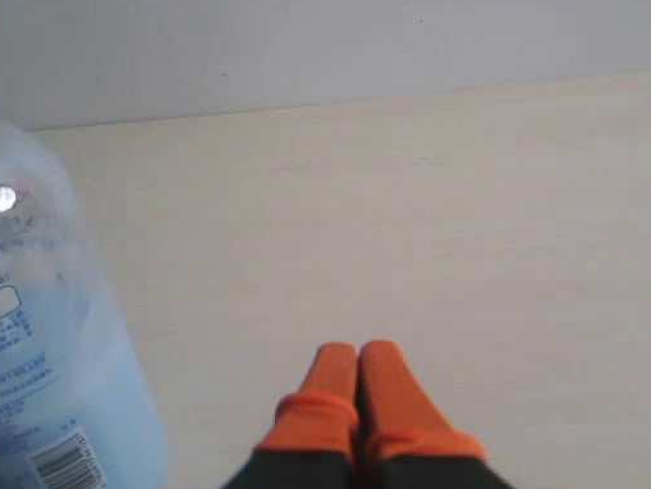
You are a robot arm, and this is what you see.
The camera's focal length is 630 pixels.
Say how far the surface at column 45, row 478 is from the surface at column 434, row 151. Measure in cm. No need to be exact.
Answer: 41 centimetres
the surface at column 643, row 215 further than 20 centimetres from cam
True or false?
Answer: true
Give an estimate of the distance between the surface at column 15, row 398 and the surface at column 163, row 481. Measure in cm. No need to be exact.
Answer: 11 centimetres
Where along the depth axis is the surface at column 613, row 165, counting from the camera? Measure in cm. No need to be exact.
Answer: 52 centimetres
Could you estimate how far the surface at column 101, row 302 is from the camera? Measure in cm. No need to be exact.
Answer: 26 centimetres
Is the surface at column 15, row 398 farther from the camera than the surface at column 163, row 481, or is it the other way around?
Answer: the surface at column 163, row 481
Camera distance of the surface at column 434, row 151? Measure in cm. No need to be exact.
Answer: 57 centimetres
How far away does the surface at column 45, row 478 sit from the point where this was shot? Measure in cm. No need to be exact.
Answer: 26 centimetres
